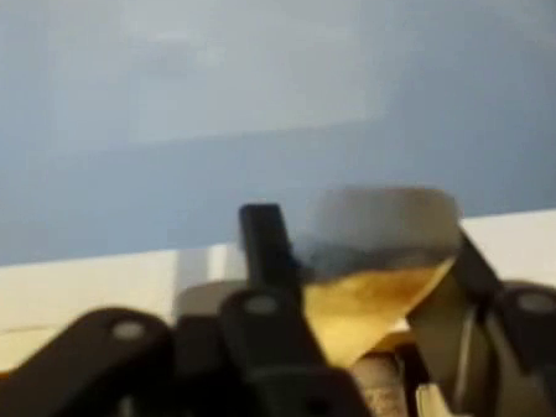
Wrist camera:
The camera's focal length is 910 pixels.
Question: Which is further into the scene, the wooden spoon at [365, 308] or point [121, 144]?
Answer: point [121, 144]

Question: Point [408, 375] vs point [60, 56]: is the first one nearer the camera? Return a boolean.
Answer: true

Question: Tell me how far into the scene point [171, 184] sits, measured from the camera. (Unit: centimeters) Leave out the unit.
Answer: 77.9

